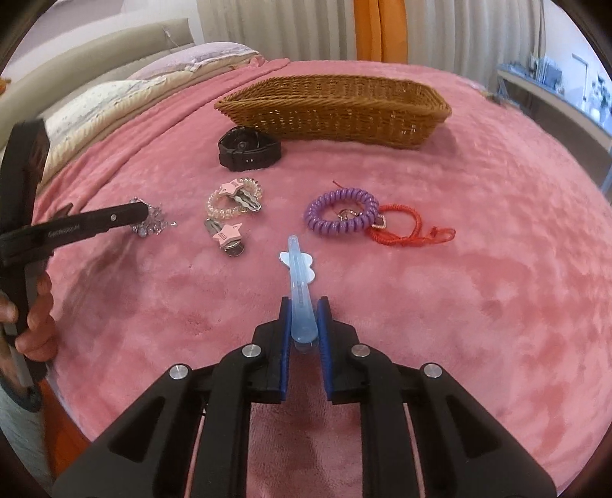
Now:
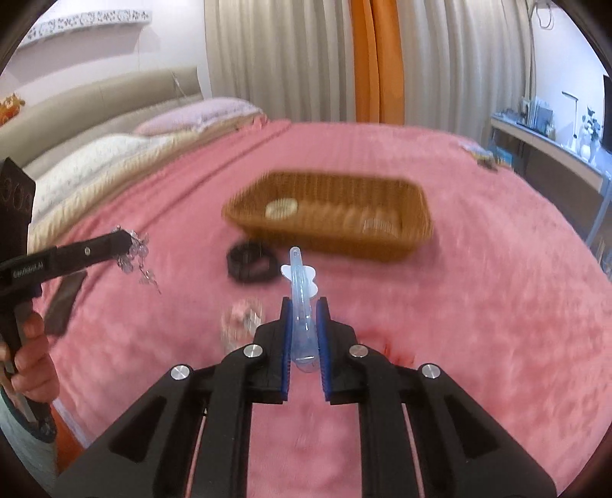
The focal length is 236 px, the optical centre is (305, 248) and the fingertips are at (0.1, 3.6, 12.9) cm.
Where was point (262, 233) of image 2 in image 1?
[259, 116]
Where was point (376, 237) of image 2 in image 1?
[389, 104]
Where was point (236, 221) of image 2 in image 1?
[230, 105]
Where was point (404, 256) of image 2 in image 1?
[420, 139]
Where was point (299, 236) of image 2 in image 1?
[299, 116]
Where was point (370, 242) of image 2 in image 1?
[381, 110]
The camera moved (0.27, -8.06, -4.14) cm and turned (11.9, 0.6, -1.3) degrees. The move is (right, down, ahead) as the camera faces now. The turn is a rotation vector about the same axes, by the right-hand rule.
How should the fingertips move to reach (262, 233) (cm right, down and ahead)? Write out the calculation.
Same point in image 1: (259, 116)
Lens distortion: too large to triangulate
Estimated depth ≈ 31.9 cm
Right of the camera = (x - centre x) * depth / focal length = (262 - 305) * 31.9 / 236 = -5.8 cm
Down from the camera = (y - centre y) * depth / focal length = (233 - 248) * 31.9 / 236 = -2.0 cm
From the fingertips = (right, down, depth) - fingertips = (-5.8, -2.0, 31.9) - (0.1, 3.6, 12.9) = (-5.9, -5.6, 19.0) cm
Would the fingertips close on that exact spot? no
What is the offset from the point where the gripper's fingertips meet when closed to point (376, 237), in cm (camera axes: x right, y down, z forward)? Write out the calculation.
Same point in image 1: (389, 104)
Lens distortion: too large to triangulate
Estimated depth ≈ 25.1 cm
Right of the camera ≈ 7.9 cm
Down from the camera ≈ -1.2 cm
From the fingertips = (right, down, depth) - fingertips = (7.9, -1.2, 25.1) - (0.1, 3.6, 12.9) = (7.8, -4.8, 12.2) cm
Would the fingertips close on that exact spot? no
